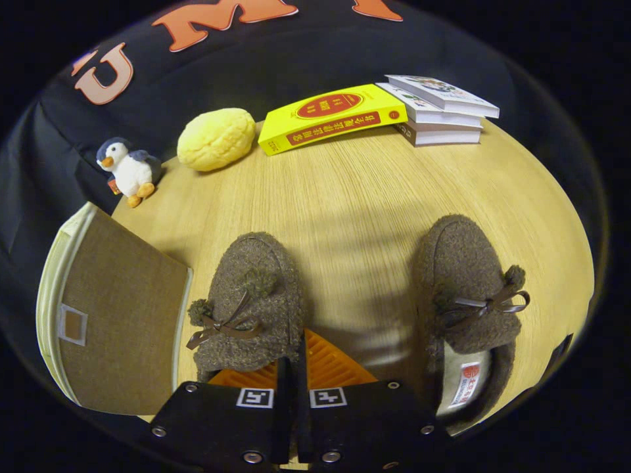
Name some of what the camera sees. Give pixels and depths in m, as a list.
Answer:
- worktop [353, 190]: 0.276 m

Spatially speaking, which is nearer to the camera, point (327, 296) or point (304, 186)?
point (327, 296)

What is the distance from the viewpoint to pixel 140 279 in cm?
16.5

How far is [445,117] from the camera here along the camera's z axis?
25.8cm

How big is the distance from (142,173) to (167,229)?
23.5 centimetres

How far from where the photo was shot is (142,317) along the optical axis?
0.509ft

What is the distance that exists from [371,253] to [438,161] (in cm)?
21.0

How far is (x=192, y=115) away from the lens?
0.47 metres

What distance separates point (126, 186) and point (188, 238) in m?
0.32

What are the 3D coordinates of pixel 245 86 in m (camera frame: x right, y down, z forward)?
(-0.170, -0.467, 0.418)

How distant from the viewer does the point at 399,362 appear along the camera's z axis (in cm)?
15.0

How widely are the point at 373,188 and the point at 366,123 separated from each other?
0.15 metres

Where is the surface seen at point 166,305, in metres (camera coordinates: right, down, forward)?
(-0.172, 0.092, 0.196)

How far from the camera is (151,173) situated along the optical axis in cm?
41.0

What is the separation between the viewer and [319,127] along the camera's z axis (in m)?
0.32

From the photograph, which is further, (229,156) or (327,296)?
(229,156)

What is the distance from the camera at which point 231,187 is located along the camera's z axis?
1.119 feet

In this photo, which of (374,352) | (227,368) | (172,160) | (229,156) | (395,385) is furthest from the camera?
(172,160)
